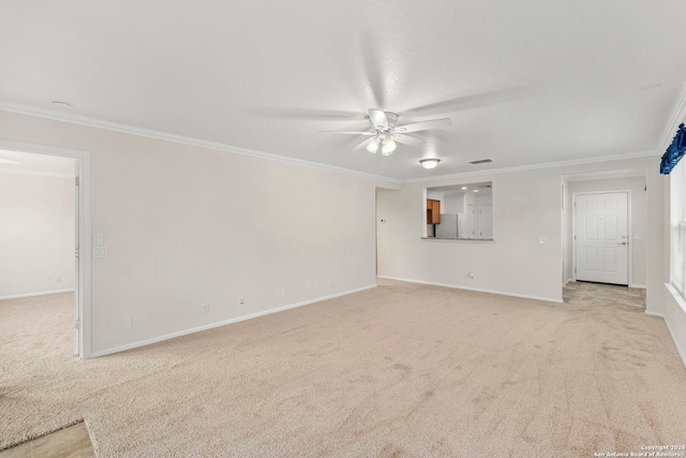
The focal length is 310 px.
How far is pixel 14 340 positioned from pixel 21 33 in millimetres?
3636

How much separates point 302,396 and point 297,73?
243cm

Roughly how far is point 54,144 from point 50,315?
3.05m

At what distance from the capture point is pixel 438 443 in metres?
1.89

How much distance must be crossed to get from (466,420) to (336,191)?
14.2 feet

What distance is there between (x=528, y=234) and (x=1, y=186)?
9684 mm

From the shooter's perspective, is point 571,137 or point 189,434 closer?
point 189,434

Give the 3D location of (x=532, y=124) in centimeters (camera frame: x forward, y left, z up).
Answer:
(338, -205, 113)

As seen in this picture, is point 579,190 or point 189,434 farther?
point 579,190

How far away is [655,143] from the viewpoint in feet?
13.4

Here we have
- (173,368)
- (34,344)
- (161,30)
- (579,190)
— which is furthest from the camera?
(579,190)

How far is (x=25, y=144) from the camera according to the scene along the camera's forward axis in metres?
2.88

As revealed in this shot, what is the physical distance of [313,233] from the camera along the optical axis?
543 centimetres

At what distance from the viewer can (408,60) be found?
6.70 ft

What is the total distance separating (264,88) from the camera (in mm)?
2490

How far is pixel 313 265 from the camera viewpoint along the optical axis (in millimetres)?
5453

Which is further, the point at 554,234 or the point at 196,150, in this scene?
the point at 554,234

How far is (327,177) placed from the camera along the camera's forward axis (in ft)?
18.6

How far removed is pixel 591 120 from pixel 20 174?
357 inches

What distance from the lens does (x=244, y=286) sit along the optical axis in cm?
449

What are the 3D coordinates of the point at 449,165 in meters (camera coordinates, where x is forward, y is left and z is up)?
(5.64, -1.94, 1.15)

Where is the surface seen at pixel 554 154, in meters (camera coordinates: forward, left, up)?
(4.78, -3.25, 1.14)

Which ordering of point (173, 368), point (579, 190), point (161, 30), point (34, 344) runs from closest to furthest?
1. point (161, 30)
2. point (173, 368)
3. point (34, 344)
4. point (579, 190)
